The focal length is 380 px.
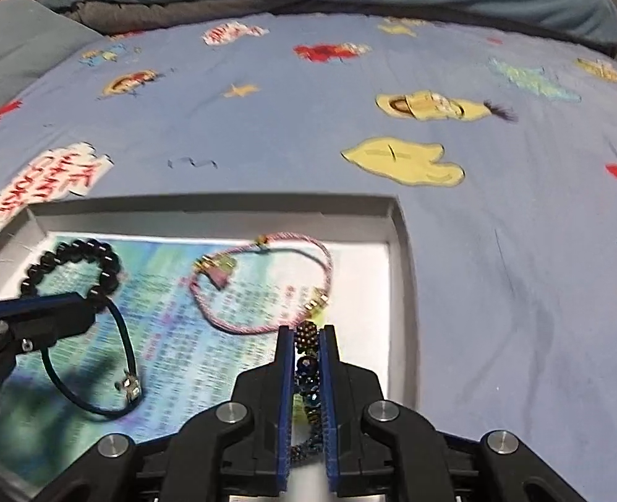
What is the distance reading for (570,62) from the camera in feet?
1.85

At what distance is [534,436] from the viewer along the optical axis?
130mm

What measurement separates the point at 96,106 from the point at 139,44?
0.39 m

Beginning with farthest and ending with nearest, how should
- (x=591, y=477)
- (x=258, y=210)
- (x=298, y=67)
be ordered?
1. (x=298, y=67)
2. (x=258, y=210)
3. (x=591, y=477)

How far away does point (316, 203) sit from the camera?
21.5 cm

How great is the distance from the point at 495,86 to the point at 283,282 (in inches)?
16.63

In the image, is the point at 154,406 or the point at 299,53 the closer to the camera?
the point at 154,406

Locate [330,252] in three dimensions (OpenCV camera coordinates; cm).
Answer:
(1.3, 0.1, 22.2)

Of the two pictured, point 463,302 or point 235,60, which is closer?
point 463,302

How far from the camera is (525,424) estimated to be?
13.6 centimetres

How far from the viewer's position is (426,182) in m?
0.27

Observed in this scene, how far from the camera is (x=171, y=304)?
0.676 ft

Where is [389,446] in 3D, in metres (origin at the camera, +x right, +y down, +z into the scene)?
(0.016, 0.039, 0.068)

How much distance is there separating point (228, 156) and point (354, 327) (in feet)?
0.69

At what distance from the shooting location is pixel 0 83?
591mm

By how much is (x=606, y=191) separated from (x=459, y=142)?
0.15m

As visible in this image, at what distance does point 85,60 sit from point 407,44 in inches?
28.21

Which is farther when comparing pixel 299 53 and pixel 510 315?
pixel 299 53

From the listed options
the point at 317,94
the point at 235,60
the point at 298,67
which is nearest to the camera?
the point at 317,94

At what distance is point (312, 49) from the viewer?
0.60m

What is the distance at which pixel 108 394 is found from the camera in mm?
164

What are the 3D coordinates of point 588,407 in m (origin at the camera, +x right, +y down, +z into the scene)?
(0.134, 0.075, 0.133)

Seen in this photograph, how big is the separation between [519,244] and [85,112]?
22.65 inches
